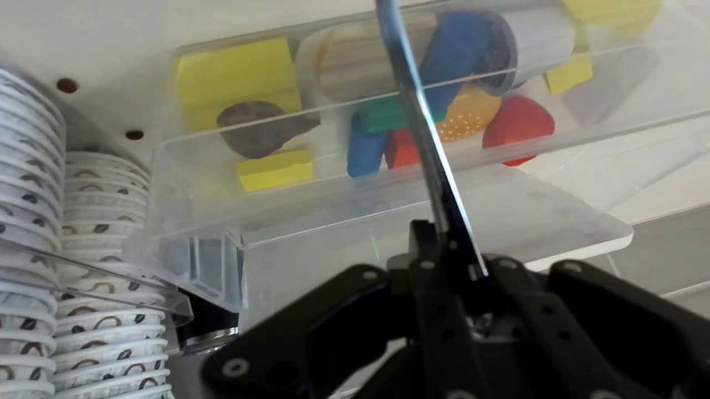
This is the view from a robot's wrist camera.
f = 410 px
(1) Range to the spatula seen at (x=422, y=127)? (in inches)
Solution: 5.7
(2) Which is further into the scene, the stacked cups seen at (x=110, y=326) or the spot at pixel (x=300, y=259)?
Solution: spot at pixel (x=300, y=259)
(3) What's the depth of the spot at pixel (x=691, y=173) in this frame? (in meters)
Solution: 0.540
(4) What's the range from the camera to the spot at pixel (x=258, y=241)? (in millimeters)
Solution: 364
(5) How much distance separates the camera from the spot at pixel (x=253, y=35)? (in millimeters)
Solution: 221
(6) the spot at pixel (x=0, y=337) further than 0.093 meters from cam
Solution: yes
